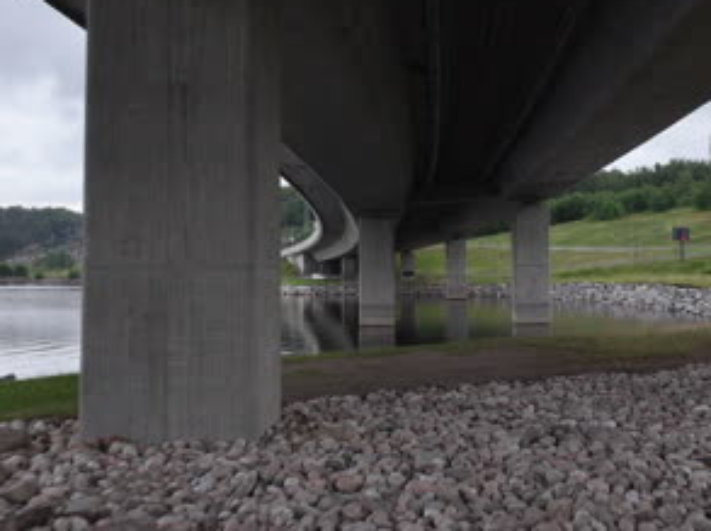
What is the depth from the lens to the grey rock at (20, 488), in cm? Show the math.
Edges: (0, 494), (38, 481)
True size across the view ≈ 33.8 cm
Size in pixels = sqrt((38 - 0)^2 + (494 - 481)^2) = 40 px
Focal length ≈ 730 px
Depth = focal length * true size / size in pixels = 730 * 33.8 / 40 = 616.8 cm
